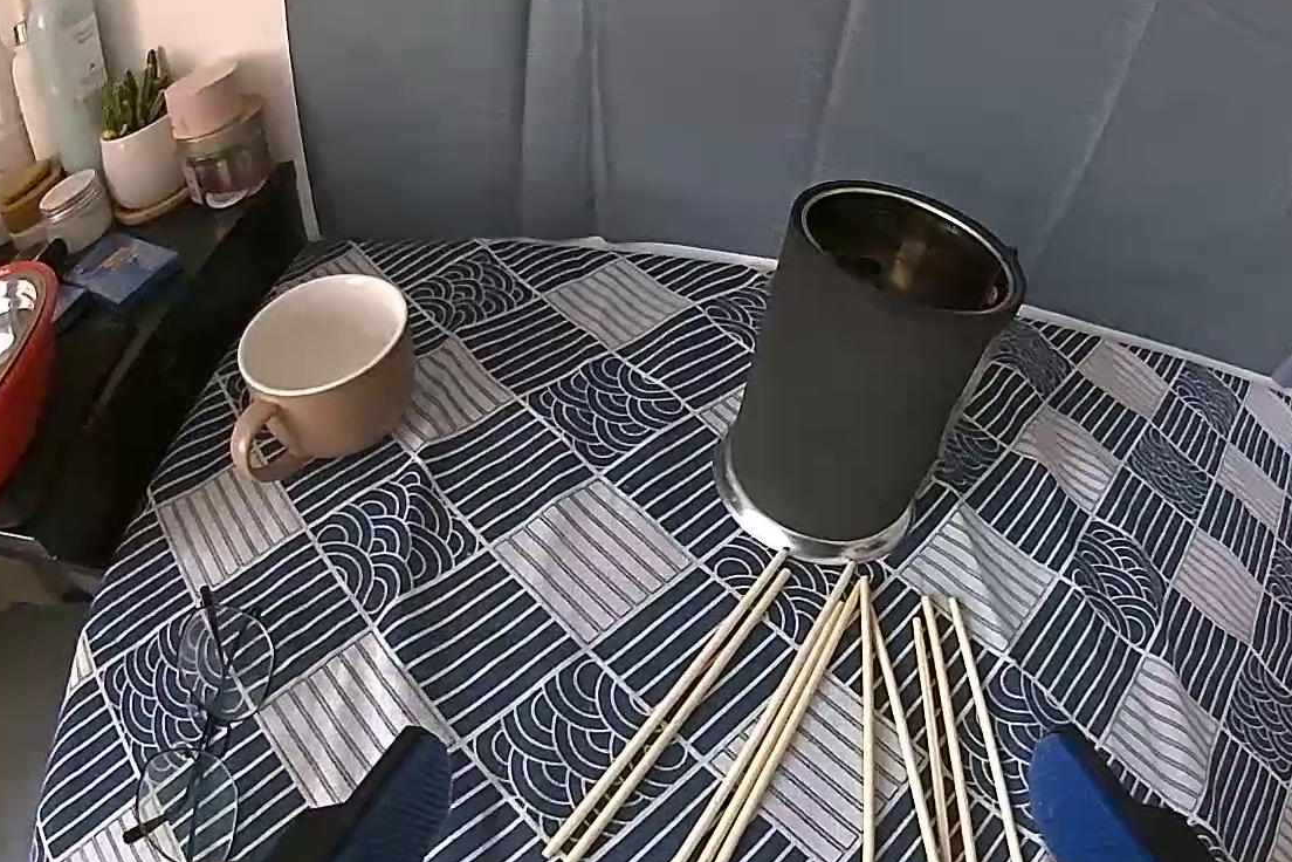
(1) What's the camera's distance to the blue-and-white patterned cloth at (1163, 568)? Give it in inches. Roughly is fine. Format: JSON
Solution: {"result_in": 17}
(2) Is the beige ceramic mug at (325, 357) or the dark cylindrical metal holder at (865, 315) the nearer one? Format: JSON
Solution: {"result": "dark cylindrical metal holder"}
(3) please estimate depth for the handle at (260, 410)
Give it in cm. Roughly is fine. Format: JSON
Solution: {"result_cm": 30}
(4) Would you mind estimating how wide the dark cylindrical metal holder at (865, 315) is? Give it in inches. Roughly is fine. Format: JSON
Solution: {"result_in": 4}
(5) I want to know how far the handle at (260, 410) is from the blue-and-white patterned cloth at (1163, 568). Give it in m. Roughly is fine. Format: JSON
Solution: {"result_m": 0.55}
